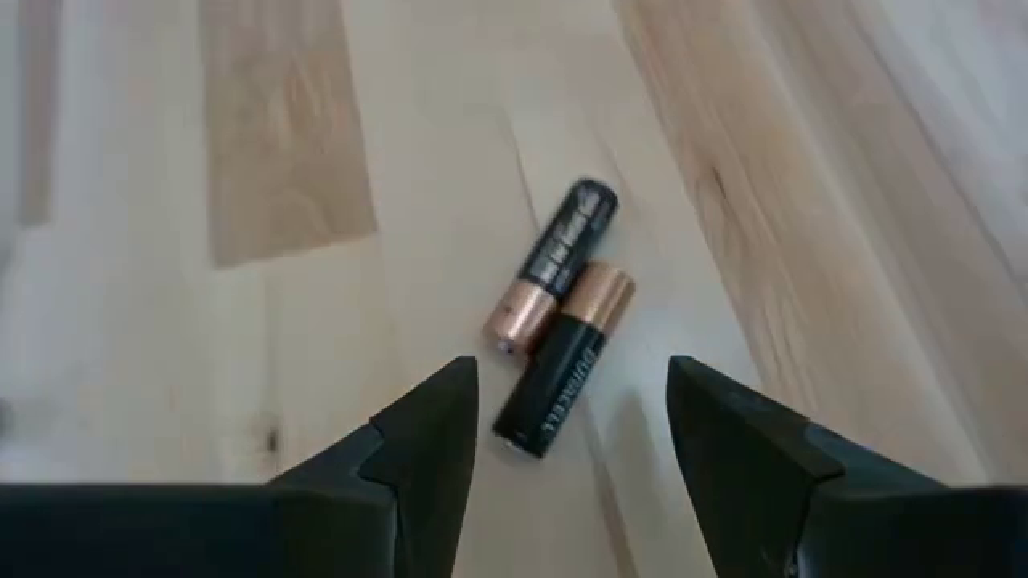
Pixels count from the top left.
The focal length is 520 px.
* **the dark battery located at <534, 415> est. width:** 1.3 cm
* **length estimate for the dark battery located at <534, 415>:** 4.8 cm
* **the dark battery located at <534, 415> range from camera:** 11.5 cm
